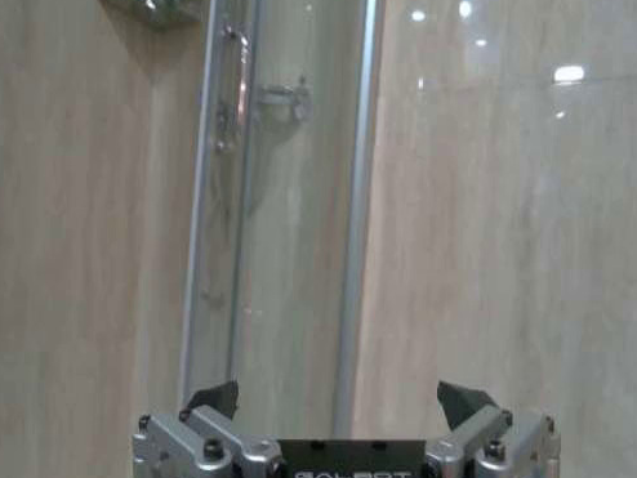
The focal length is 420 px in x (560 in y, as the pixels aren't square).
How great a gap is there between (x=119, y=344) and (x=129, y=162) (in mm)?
461

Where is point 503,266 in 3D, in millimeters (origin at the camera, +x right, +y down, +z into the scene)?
(364, 39, 822)

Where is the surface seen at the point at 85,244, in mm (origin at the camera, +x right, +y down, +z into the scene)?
(-726, 11, 1313)

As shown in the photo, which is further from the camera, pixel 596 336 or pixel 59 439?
pixel 59 439

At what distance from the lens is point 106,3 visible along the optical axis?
133.2 cm

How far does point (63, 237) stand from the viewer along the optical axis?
1262 mm

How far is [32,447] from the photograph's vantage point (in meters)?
1.220

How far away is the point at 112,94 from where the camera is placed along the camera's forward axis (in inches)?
53.67

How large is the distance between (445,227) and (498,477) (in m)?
0.805

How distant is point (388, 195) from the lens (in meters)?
0.976

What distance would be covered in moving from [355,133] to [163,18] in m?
0.811

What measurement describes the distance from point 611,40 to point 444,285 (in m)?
0.443

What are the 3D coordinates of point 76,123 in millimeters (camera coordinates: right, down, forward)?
(-731, -264, 1278)

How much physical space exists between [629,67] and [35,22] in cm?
141.8

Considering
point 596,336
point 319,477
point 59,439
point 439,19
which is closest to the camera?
point 319,477

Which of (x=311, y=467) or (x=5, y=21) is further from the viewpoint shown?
(x=5, y=21)

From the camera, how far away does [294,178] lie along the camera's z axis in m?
1.132

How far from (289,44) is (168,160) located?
1.727 feet

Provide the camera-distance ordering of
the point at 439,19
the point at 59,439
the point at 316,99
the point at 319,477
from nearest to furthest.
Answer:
the point at 319,477, the point at 439,19, the point at 316,99, the point at 59,439

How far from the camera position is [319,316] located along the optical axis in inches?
41.61

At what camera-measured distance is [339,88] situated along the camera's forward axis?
1067 mm

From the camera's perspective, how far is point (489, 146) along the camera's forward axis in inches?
33.68

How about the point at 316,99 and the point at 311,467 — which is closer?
the point at 311,467
